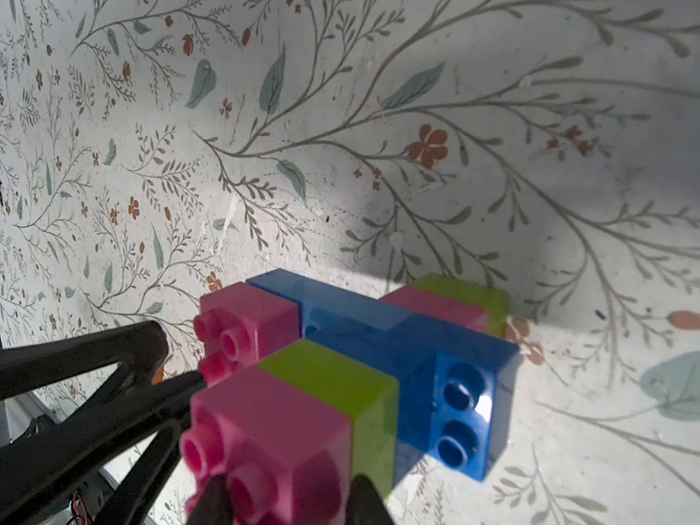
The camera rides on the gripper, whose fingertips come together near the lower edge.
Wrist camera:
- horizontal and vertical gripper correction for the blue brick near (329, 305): 0.4in to the right / 0.2in up
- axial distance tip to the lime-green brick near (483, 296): 2.9in
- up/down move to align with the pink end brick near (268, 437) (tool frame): 0.7in up
